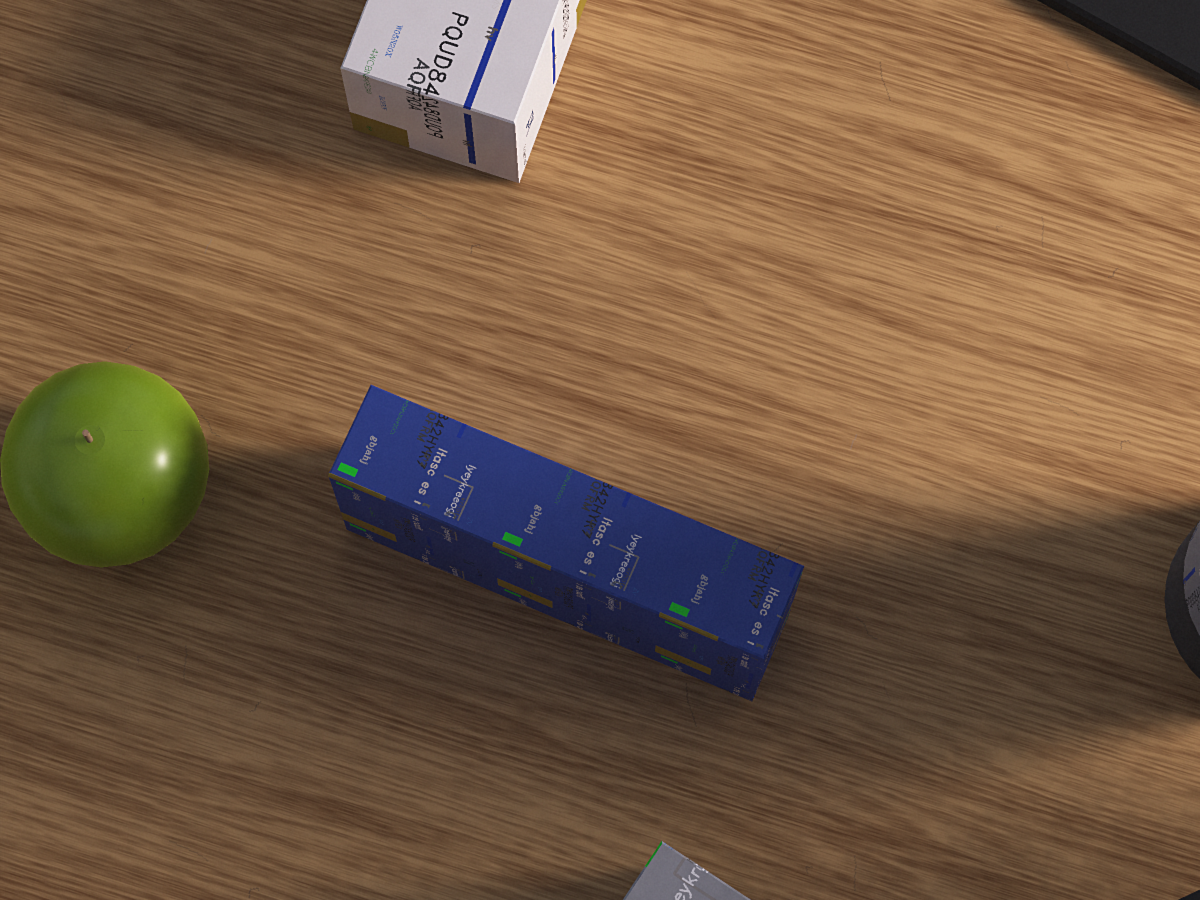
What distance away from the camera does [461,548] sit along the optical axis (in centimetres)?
114.9

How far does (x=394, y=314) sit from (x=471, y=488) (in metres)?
0.138

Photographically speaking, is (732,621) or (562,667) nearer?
(732,621)

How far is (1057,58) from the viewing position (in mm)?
1266

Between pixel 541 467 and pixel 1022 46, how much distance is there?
30.4 cm

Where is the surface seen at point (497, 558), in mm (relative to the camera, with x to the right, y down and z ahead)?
(-39, 41, 1139)

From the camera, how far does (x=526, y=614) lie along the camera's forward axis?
1.203 meters

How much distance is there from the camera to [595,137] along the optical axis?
1.256 meters

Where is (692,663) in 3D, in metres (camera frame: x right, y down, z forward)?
(0.036, 0.084, 1.171)

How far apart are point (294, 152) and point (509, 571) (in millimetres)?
221

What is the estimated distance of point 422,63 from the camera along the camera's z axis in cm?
119.0

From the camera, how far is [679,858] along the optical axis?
3.615 ft

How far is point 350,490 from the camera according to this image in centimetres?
113.4

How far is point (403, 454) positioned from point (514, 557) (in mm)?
57

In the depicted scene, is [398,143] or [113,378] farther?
[398,143]

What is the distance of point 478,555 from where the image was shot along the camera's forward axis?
1148mm

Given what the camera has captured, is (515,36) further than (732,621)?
Yes

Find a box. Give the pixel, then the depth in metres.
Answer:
[563, 542], 1.118 metres
